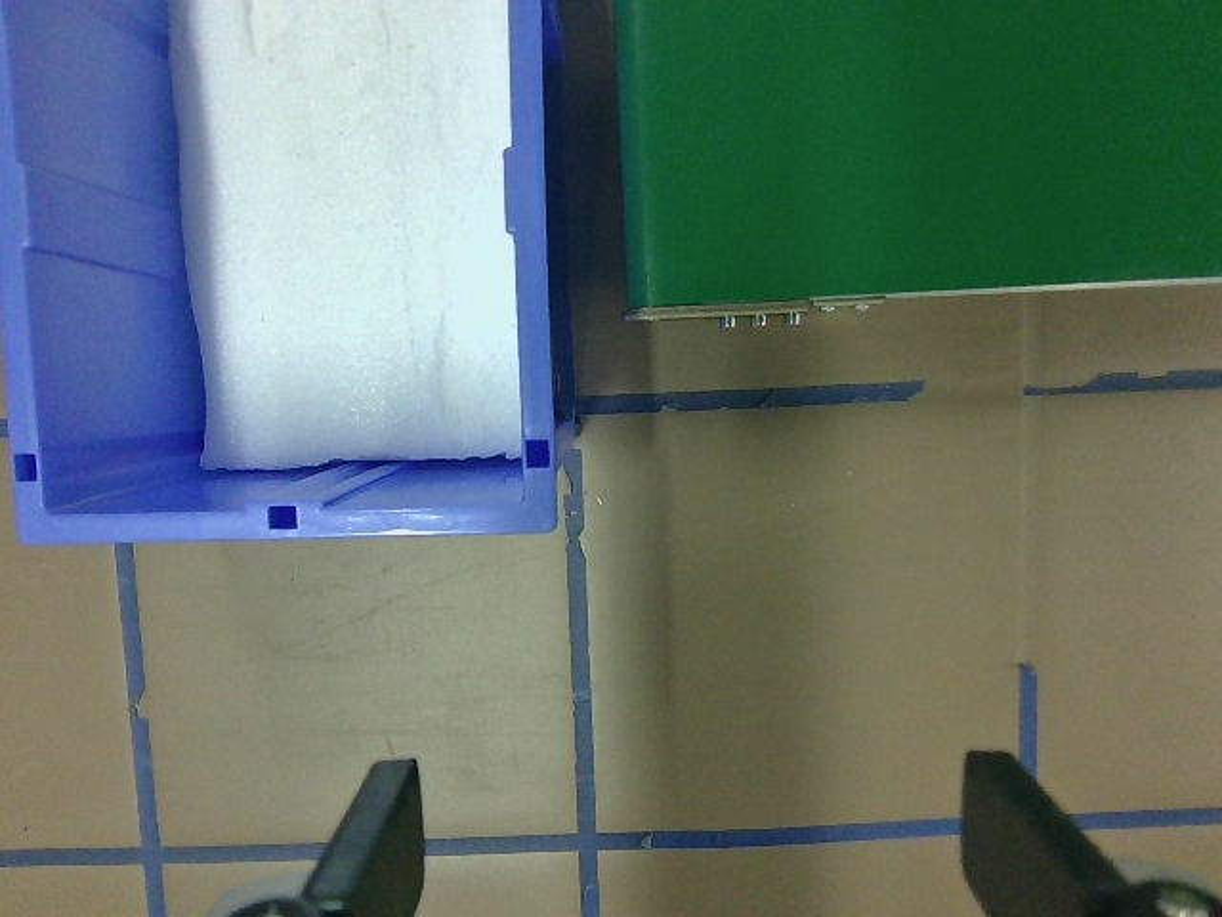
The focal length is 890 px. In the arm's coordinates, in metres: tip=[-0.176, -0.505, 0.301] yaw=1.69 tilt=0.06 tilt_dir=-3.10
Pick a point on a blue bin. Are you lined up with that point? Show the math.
Blue bin: at (96, 297)
Going straight down, the gripper lands at: (642, 541)
Error right in the image ≈ -0.222 m
Error up in the image ≈ 0.120 m
Image right, in the arm's axes = (cos(yaw), sin(yaw)) = (cos(1.69), sin(1.69)) = (-0.119, 0.993)
Image up, in the arm's axes = (-sin(yaw), cos(yaw)) = (-0.993, -0.119)
Move = error right × image right + error up × image up = -0.222 × (-0.119, 0.993) + 0.120 × (-0.993, -0.119) = (-0.093, -0.235) m
Goal = tip + move = (-0.176, -0.505) + (-0.093, -0.235) = (-0.269, -0.740) m
Length of the move = √((-0.093)² + (-0.235)²) = 0.253 m
Lined up (within 0.02 m)? 0.253 ≥ 0.02, so no
